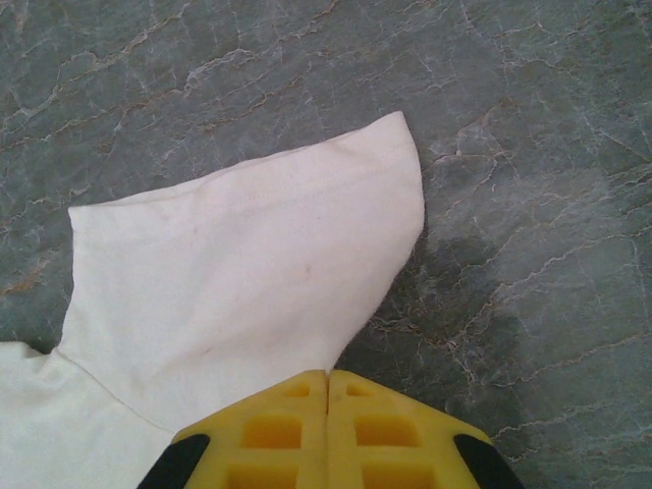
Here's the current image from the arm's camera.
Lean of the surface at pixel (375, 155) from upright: 83 deg
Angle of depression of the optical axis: 72 deg
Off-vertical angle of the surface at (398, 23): 90 deg
